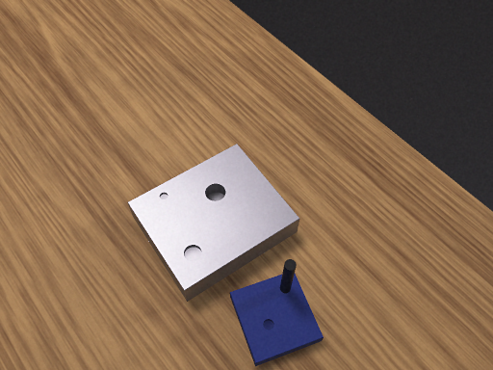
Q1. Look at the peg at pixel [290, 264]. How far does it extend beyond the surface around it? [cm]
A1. Approx. 6 centimeters

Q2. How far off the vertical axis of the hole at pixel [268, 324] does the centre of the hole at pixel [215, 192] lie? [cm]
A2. Approx. 14 centimeters

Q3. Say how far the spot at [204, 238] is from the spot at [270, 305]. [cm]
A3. Approx. 9 centimeters

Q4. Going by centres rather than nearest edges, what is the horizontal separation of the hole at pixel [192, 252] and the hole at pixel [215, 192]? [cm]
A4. Approx. 7 centimeters

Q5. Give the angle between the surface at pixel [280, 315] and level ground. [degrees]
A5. Approx. 0 deg

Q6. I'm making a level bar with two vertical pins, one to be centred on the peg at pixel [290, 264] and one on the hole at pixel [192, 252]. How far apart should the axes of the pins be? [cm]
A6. Approx. 9 centimeters

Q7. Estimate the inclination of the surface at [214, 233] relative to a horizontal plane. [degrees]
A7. Approx. 0 deg

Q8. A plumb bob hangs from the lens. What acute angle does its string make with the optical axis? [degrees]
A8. Approx. 32 deg

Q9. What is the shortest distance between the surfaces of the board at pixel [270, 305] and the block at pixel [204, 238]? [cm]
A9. Approx. 2 centimeters

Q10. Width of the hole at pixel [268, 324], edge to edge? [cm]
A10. Approx. 1 centimeter

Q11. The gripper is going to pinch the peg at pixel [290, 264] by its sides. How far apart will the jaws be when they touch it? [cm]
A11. Approx. 1 centimeter

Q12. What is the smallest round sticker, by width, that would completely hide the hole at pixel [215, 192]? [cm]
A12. Approx. 2 centimeters

